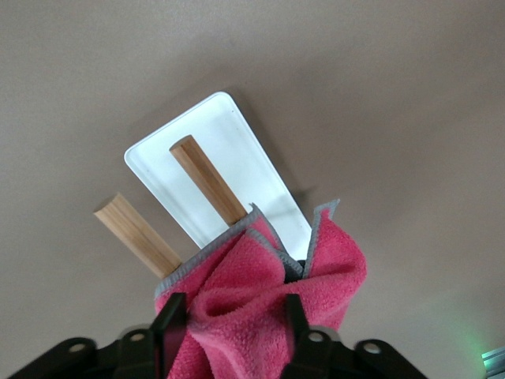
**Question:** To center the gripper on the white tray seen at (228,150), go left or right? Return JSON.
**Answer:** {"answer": "left"}

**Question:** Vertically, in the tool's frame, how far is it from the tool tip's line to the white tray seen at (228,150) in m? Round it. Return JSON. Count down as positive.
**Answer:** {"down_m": -0.09}

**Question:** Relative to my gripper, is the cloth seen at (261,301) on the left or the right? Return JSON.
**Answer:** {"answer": "right"}

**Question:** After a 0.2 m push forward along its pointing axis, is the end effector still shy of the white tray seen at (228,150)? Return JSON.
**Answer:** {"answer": false}

